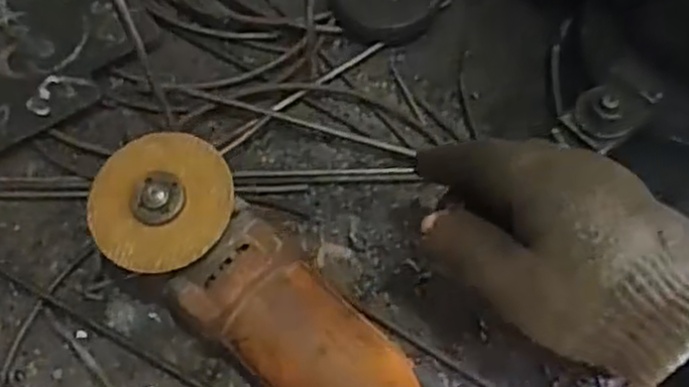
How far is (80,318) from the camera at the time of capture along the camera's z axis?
456 millimetres

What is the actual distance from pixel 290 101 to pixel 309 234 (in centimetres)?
9.8

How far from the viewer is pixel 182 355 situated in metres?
0.45

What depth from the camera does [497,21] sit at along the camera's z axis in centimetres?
54.7

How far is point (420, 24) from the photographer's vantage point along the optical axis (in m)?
0.54

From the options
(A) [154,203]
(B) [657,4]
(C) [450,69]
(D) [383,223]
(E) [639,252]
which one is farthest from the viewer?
(C) [450,69]

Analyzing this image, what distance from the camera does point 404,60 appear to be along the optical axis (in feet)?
1.75

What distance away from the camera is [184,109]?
51.9cm

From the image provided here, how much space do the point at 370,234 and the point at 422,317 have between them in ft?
0.21

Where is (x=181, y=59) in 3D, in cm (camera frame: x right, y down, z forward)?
(-12.1, -9.9, 54.2)

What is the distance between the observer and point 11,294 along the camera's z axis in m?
0.46

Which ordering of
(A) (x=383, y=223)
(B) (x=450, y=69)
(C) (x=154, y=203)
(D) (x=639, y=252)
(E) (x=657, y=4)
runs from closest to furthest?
1. (D) (x=639, y=252)
2. (C) (x=154, y=203)
3. (E) (x=657, y=4)
4. (A) (x=383, y=223)
5. (B) (x=450, y=69)

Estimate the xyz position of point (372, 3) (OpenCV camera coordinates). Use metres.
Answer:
(0.020, -0.137, 0.528)

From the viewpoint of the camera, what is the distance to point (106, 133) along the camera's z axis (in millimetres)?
511

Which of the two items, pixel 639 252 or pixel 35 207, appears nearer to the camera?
pixel 639 252

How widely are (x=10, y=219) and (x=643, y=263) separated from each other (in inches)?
15.19

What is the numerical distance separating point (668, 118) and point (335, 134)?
0.692ft

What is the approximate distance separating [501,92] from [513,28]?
60mm

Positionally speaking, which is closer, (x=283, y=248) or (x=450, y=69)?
(x=283, y=248)

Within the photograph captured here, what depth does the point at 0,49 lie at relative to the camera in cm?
52.0

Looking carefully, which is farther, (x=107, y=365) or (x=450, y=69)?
(x=450, y=69)

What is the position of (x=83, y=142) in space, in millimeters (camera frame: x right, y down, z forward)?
(-179, -35, 506)

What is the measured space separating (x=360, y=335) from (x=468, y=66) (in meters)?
0.24
